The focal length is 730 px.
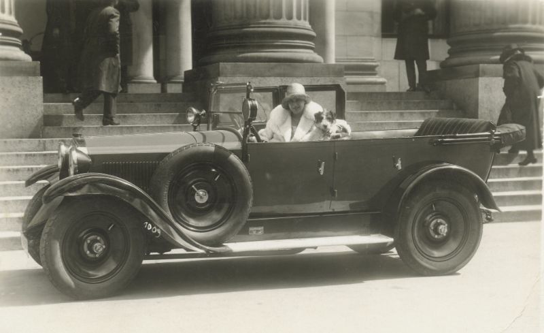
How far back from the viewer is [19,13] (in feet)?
54.2

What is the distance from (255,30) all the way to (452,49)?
177 inches

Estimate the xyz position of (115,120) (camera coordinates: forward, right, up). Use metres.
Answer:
(10.62, -2.27, 0.67)

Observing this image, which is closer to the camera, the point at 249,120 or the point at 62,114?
the point at 249,120

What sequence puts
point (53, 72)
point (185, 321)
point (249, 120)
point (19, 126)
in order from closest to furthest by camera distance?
1. point (185, 321)
2. point (249, 120)
3. point (19, 126)
4. point (53, 72)

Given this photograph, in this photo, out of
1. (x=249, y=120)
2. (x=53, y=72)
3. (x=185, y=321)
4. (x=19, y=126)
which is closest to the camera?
(x=185, y=321)

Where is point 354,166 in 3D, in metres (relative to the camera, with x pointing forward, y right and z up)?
(6.65, 0.75, 0.00)

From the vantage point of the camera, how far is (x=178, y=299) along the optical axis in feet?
19.4

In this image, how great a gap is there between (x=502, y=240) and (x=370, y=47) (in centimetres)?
780

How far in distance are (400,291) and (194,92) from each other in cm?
658

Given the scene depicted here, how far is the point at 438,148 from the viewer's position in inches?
272

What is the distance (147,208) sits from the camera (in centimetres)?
584

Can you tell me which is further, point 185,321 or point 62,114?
point 62,114

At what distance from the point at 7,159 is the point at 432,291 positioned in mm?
5810

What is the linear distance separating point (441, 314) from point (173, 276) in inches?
103

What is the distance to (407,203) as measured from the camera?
21.9ft

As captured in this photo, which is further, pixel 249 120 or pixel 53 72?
pixel 53 72

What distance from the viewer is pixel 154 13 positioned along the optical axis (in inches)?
655

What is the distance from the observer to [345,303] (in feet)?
19.0

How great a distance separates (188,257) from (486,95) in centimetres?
803

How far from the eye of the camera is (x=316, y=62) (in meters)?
11.5

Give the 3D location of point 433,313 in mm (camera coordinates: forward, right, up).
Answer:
(5461, 1208, -1098)

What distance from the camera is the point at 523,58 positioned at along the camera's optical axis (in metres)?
11.2
